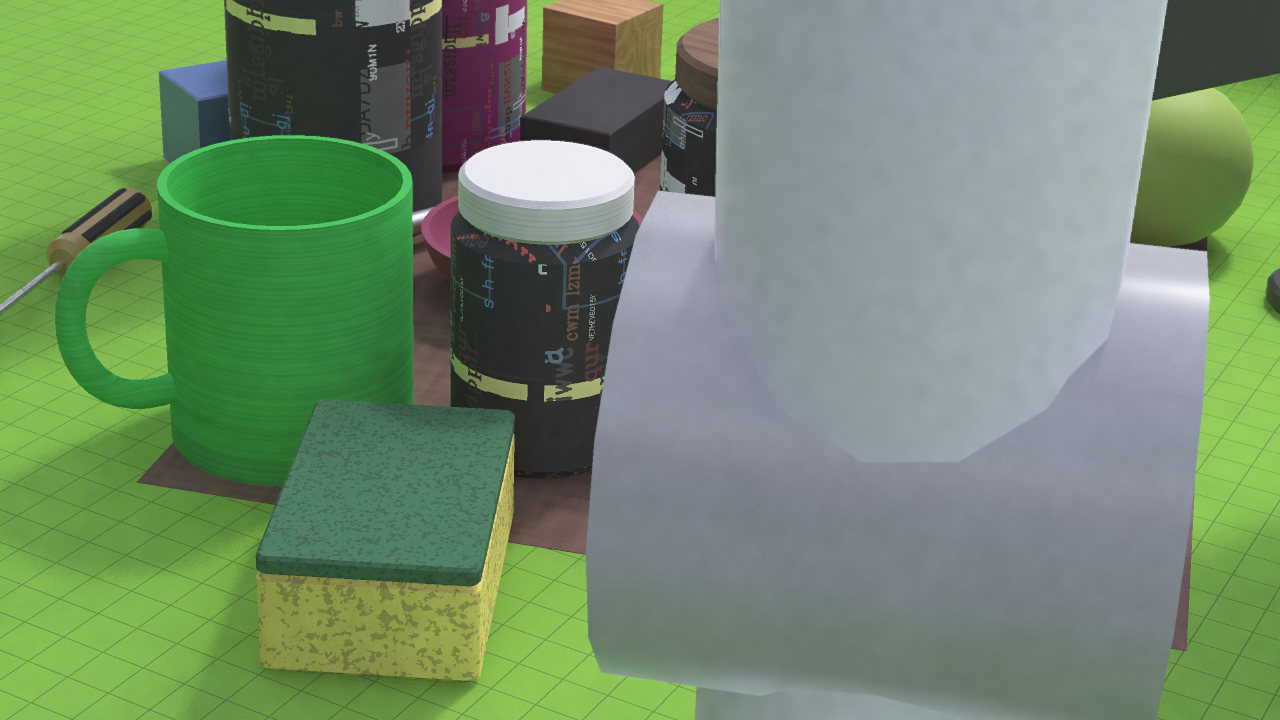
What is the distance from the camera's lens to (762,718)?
424mm

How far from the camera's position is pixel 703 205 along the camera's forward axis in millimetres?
420

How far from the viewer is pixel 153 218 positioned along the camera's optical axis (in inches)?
37.63

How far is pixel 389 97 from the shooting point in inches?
35.91

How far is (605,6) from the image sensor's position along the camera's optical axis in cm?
110.3

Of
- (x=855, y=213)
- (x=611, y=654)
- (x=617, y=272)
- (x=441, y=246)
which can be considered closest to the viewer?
(x=855, y=213)

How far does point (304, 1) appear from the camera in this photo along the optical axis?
0.886 meters

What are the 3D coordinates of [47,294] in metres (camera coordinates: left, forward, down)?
(0.230, 0.885, -0.025)

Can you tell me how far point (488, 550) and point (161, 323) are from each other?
0.828ft

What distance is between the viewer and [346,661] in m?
0.657

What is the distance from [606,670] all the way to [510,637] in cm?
26.0

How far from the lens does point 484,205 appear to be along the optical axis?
2.393 ft

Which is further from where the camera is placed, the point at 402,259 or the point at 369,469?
the point at 402,259

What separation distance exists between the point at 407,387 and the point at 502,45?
0.866ft

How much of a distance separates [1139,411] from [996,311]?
3.5cm

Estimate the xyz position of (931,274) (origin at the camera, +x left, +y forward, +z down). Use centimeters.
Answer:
(-4.6, 35.9, -1.3)

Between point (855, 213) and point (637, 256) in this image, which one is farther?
point (637, 256)

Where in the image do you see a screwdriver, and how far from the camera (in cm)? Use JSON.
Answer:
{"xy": [88, 230], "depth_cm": 89.9}

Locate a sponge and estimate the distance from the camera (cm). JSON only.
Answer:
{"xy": [388, 542], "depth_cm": 65.3}
